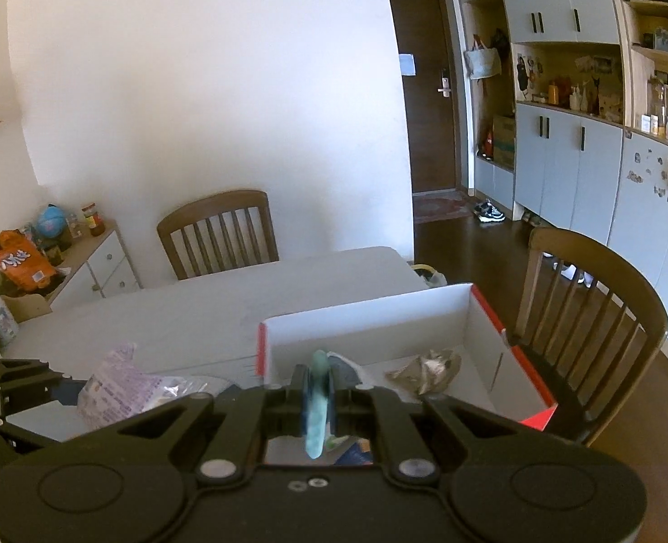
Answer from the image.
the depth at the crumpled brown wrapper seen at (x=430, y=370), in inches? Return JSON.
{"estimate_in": 14.9}

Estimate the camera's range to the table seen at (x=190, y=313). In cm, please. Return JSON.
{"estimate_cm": 62.7}

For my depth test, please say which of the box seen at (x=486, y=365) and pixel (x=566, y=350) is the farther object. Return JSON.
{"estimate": "pixel (x=566, y=350)"}

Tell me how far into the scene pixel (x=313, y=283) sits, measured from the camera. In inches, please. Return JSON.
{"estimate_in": 26.1}

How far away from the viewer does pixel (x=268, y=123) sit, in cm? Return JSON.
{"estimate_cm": 118.2}

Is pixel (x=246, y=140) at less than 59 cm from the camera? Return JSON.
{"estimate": false}

